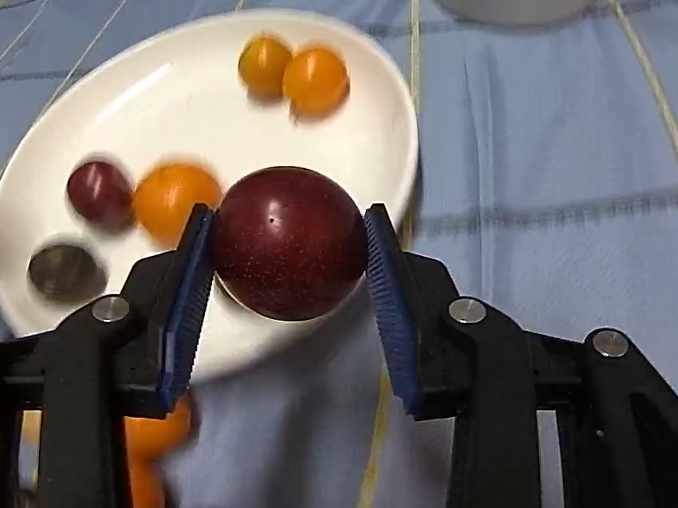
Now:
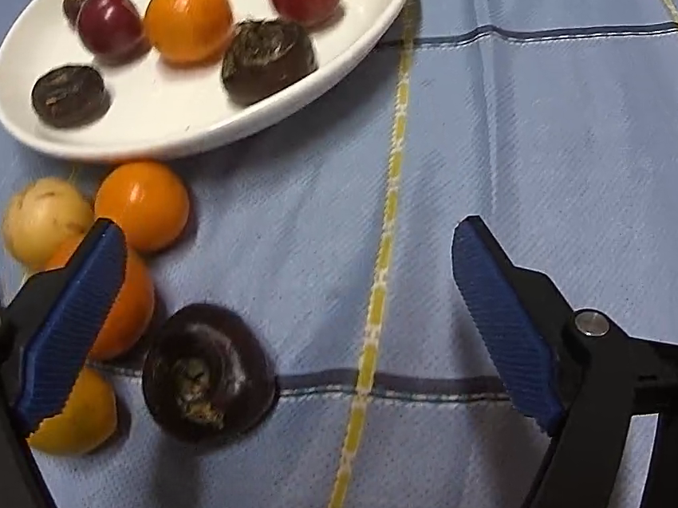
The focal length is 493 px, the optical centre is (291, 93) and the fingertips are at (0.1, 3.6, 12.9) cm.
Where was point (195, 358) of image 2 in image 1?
out of view
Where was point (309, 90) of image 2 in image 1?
[302, 331]
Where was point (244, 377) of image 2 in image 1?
out of view
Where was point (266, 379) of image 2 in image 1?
out of view
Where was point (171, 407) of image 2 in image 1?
out of view
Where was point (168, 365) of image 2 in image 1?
out of view
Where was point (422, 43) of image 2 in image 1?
[421, 227]
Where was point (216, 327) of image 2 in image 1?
out of view
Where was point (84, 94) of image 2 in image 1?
[80, 282]
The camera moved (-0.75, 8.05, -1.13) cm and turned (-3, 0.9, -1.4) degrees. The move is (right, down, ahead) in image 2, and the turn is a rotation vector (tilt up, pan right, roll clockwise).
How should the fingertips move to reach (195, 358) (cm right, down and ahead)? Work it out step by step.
Same point in image 1: out of view, so can't triangulate
Depth by eye ≈ 13.2 cm
Right of the camera ≈ -2.9 cm
Down from the camera ≈ 8.0 cm
From the fingertips = (right, down, depth) − fingertips = (-2.9, 8.0, 13.2) − (0.1, 3.6, 12.9) = (-3.0, 4.4, 0.3) cm
Is that point where the fingertips would close? no
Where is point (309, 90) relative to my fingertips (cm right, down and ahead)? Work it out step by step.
Same point in image 1: (302, 331)
Lens distortion: too large to triangulate
Depth by eye ≈ 18.6 cm
Right of the camera = (x − centre x) × depth ÷ focal length = (309 − 291) × 18.6 ÷ 493 = 0.7 cm
Down from the camera = (y − centre y) × depth ÷ focal length = (90 − 93) × 18.6 ÷ 493 = -0.1 cm
From the fingertips = (right, down, depth) − fingertips = (0.7, -0.1, 18.6) − (0.1, 3.6, 12.9) = (0.6, -3.7, 5.7) cm
Is that point where the fingertips would close? no
